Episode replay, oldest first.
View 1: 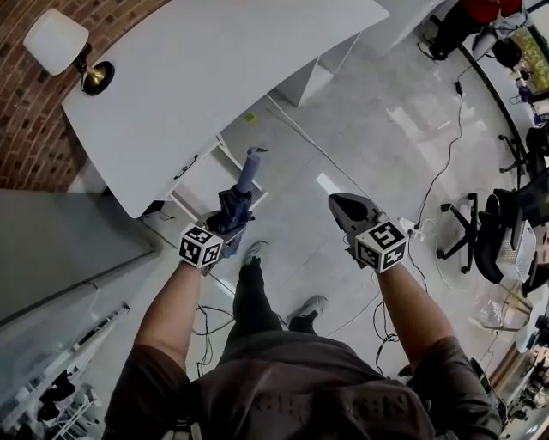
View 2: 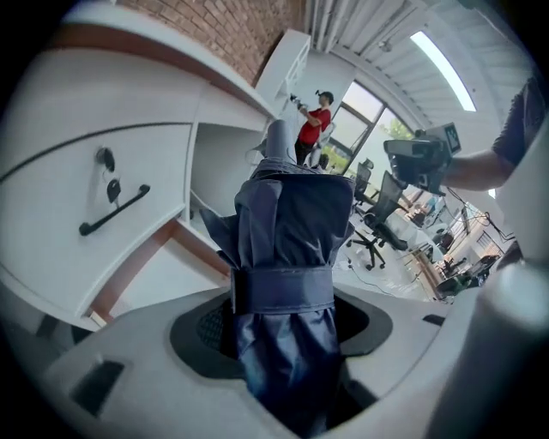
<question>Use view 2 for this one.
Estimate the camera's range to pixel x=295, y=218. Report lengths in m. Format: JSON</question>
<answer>{"value_m": 0.085}</answer>
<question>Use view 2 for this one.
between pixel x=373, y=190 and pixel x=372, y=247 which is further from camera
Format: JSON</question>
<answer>{"value": "pixel x=373, y=190"}</answer>
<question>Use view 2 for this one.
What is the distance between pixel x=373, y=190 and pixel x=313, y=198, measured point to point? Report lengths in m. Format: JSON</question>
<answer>{"value_m": 3.339}</answer>
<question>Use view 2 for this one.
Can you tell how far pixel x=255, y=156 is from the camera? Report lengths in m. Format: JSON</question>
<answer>{"value_m": 0.682}</answer>
